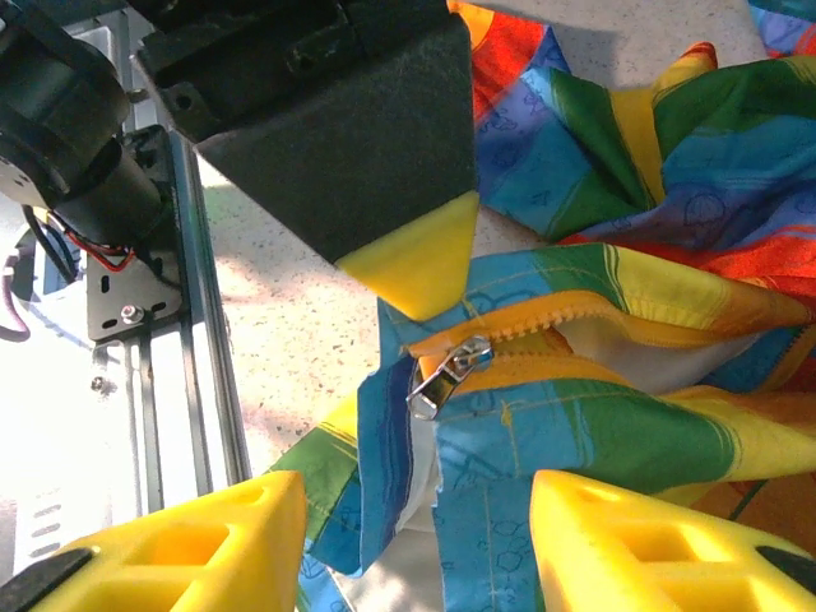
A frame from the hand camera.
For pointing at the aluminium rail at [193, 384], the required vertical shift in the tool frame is down.
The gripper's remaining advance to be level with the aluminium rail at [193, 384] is 200 mm.
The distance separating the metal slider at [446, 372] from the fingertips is 50 mm.
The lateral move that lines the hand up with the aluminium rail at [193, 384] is 143 mm left.
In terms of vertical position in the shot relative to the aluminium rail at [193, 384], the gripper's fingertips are further down.
